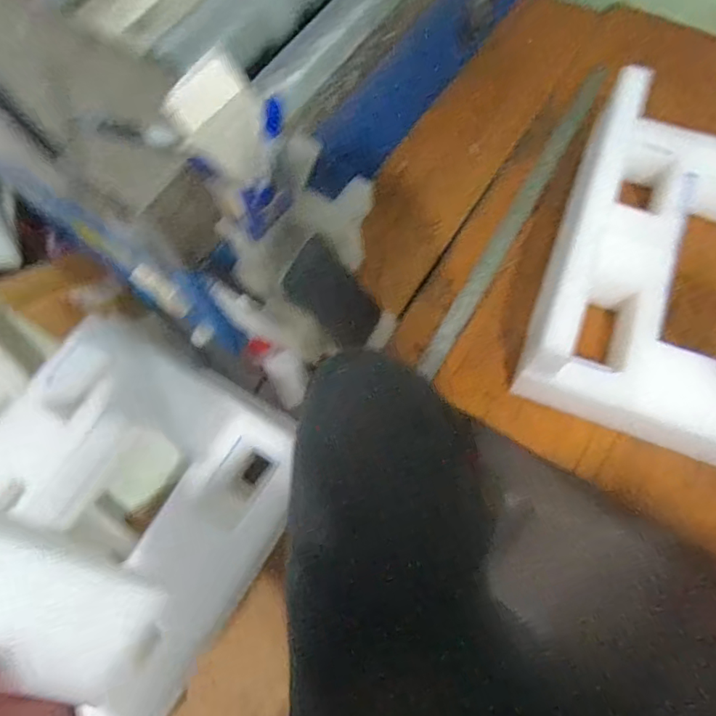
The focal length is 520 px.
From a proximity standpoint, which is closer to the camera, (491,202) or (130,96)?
(130,96)

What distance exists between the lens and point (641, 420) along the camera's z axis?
0.62 metres

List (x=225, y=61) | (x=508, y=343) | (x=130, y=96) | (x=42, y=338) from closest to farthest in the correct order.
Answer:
(x=225, y=61), (x=130, y=96), (x=508, y=343), (x=42, y=338)

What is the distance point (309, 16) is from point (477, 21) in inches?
15.03

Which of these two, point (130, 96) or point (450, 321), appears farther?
point (450, 321)

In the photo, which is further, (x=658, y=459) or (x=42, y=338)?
(x=42, y=338)

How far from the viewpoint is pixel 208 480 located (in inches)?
28.10

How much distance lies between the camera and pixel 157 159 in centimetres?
43.6

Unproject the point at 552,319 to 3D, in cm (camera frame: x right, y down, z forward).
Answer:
(21.7, -4.3, 58.0)

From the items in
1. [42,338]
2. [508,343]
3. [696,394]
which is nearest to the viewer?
[696,394]

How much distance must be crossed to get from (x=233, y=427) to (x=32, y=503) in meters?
0.28

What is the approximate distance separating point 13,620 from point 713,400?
0.67m

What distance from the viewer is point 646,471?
0.63 meters

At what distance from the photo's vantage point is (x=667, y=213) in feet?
2.20

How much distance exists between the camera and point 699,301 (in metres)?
0.74

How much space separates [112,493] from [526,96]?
98.7 centimetres

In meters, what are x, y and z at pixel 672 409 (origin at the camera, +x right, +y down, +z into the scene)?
(0.365, 0.060, 0.606)

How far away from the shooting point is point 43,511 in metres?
0.71

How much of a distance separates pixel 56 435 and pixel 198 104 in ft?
1.78

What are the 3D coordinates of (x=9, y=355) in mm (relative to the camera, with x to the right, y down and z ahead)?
(-638, -5, 951)

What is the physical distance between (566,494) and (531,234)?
1.279 ft

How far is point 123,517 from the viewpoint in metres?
0.96

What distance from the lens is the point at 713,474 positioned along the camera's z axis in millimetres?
593
